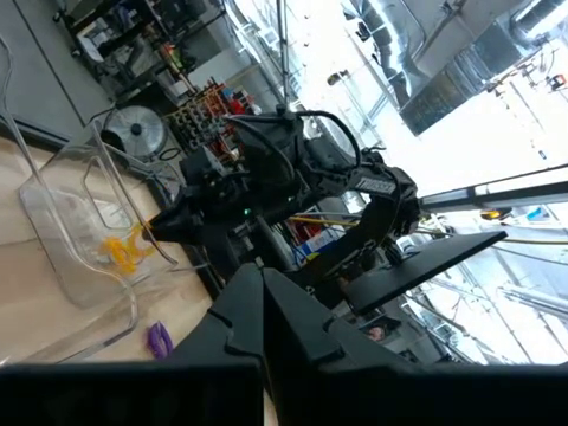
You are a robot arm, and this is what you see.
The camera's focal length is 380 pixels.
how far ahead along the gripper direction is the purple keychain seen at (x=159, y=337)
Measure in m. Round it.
0.27 m

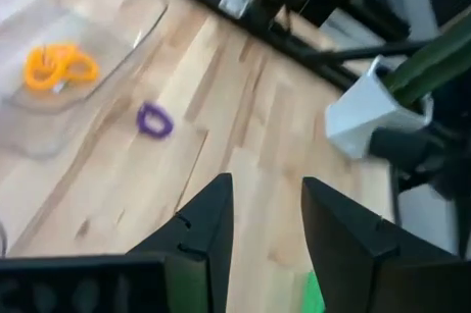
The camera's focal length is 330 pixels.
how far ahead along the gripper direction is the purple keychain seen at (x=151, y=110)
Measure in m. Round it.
0.37 m

